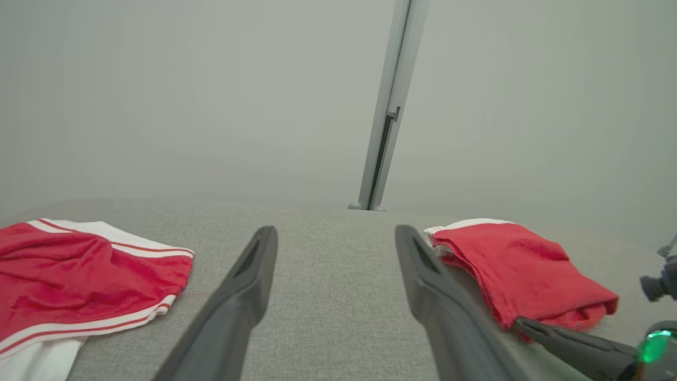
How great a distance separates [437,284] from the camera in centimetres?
7.3

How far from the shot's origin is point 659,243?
3.158 feet

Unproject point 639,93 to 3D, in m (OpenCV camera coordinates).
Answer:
(0.784, -0.254, 0.745)

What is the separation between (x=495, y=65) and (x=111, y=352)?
82.4cm

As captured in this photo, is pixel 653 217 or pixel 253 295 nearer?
pixel 253 295

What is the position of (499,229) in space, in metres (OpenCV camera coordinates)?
(0.189, 0.045, 0.341)

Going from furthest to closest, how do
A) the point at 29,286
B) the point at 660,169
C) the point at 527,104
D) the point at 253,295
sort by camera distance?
the point at 660,169, the point at 527,104, the point at 29,286, the point at 253,295

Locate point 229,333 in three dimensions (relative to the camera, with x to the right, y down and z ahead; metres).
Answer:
(-0.024, 0.032, 0.065)

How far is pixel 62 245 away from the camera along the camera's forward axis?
24.7 centimetres

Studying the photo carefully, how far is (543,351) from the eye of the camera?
0.245 meters

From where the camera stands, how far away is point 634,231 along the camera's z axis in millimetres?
932

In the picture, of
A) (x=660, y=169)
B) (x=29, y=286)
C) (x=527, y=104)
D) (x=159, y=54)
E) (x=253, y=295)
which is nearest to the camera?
(x=253, y=295)

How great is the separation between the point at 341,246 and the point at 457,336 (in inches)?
11.98

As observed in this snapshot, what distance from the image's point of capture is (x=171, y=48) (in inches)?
24.59

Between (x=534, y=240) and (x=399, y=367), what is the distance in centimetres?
22.1

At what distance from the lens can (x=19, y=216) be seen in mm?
368

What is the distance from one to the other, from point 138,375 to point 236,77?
0.605 metres

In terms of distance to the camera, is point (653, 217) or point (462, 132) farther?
point (653, 217)

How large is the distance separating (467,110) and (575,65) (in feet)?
0.921

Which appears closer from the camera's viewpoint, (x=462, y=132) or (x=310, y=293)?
(x=310, y=293)

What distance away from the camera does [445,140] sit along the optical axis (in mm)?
757

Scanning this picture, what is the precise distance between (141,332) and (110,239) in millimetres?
118

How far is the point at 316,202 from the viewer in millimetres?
796
